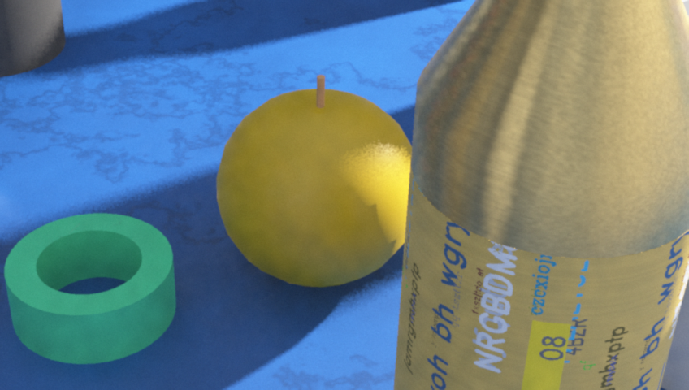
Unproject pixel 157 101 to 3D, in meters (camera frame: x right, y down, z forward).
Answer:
(-0.076, -0.038, 0.473)

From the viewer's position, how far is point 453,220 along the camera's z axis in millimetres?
233

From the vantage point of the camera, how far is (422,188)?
0.790 ft

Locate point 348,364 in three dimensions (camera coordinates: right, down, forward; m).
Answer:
(0.001, 0.051, 0.348)

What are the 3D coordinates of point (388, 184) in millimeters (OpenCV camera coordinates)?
(13, -3, 348)

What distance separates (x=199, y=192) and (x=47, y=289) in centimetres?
9.0

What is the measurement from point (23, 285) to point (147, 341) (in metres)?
0.040

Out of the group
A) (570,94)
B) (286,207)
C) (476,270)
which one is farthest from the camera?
(286,207)

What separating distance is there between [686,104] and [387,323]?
163 mm

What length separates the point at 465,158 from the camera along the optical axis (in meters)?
0.223

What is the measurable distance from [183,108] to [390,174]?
5.78 inches

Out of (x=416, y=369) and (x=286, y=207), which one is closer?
(x=416, y=369)

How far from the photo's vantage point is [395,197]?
35.0 cm

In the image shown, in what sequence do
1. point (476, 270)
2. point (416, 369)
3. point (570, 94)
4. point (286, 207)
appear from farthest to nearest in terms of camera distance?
point (286, 207)
point (416, 369)
point (476, 270)
point (570, 94)

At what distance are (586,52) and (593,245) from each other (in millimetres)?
38

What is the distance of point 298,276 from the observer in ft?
1.168

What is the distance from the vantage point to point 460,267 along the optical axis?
0.237 m

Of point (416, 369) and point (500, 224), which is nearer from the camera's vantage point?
point (500, 224)

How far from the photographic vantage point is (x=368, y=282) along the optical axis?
1.248 ft

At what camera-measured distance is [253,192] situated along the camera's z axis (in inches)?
13.60

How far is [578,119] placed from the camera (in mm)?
213

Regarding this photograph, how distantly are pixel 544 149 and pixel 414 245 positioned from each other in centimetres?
4.6
